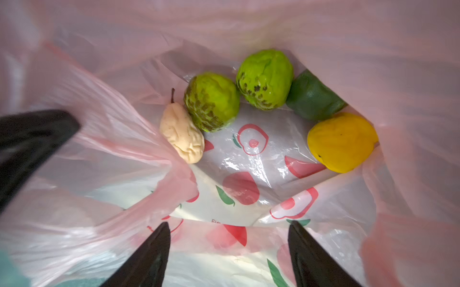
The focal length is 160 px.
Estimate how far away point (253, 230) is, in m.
0.233
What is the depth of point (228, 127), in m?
0.268
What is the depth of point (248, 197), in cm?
25.7
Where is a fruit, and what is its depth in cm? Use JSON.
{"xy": [266, 72], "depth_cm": 19.4}
